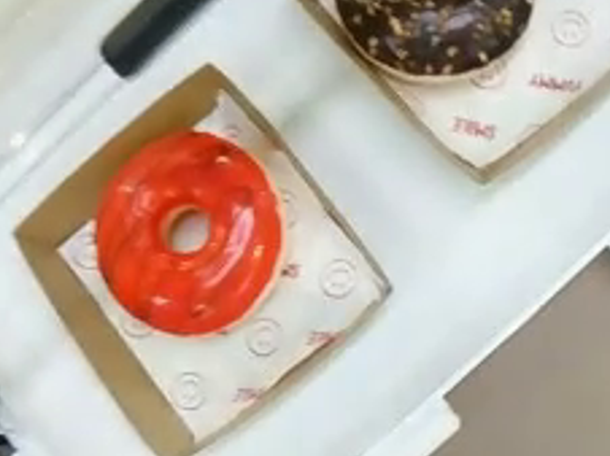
the red-glazed donut depth value = 43.5 cm
required jaw opening for the red-glazed donut = 8.8 cm
